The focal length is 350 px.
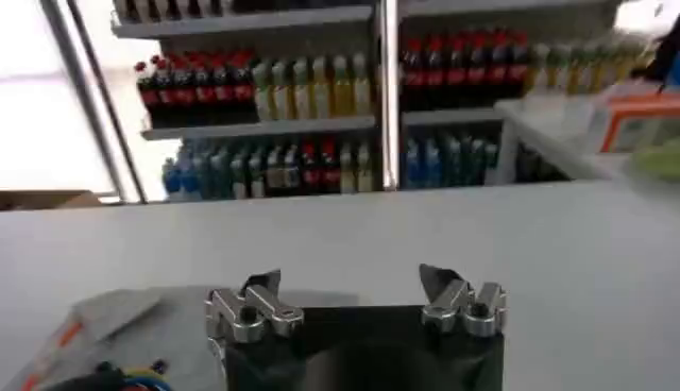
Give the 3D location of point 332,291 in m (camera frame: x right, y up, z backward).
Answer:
(-0.012, -0.090, -0.354)

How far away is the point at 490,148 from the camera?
1.165 meters

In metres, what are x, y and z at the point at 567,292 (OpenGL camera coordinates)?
(0.198, -0.080, -0.309)

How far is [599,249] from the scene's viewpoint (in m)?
0.345

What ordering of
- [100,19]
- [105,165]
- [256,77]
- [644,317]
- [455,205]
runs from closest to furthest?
[644,317] < [455,205] < [256,77] < [100,19] < [105,165]

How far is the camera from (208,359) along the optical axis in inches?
12.17

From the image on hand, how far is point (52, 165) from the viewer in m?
2.306

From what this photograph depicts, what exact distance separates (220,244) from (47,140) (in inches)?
98.58

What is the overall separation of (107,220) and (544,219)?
635 millimetres

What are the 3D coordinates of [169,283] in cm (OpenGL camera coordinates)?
(-20.3, -9.4, -40.7)

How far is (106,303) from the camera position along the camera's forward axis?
0.394 metres

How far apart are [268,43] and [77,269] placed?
1.018 metres

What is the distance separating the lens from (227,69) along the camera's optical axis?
3.817ft

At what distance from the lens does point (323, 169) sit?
127.7 centimetres

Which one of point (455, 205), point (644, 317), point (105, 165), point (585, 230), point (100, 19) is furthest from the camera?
point (105, 165)

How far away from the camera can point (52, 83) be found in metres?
2.014

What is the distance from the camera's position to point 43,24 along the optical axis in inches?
70.09

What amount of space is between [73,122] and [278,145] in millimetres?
1618

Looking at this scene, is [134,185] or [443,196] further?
[134,185]

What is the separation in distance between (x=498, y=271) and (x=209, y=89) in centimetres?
111.1

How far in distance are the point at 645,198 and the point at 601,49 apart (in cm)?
69.3

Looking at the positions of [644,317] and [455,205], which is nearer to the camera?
[644,317]

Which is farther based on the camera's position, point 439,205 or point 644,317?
point 439,205
